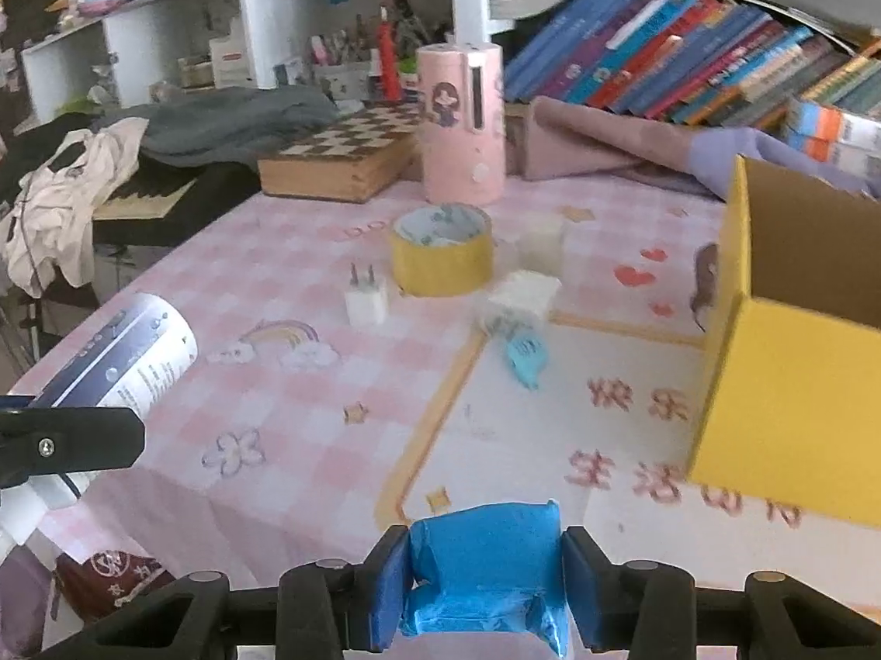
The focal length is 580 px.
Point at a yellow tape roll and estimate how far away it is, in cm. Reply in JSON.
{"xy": [442, 251], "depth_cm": 42.3}
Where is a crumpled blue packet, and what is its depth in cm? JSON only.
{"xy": [484, 569], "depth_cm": 13.4}
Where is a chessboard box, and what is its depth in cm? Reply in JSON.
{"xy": [341, 154], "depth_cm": 58.5}
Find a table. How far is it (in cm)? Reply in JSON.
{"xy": [646, 533], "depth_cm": 28.2}
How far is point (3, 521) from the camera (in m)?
0.123
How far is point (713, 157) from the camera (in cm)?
57.0
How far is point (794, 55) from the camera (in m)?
0.574
